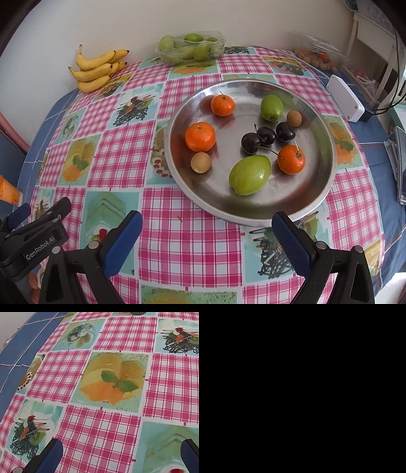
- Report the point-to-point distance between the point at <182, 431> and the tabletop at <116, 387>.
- approx. 0.121 metres
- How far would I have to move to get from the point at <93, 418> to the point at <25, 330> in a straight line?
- approx. 0.519 metres
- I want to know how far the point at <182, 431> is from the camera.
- approx. 0.167 metres
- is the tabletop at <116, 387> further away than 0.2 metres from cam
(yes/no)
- yes
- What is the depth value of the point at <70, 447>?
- approx. 0.206 metres
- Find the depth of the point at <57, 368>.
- approx. 0.309 metres
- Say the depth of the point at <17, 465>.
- approx. 0.218 metres
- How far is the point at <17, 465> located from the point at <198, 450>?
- approx. 0.278 metres
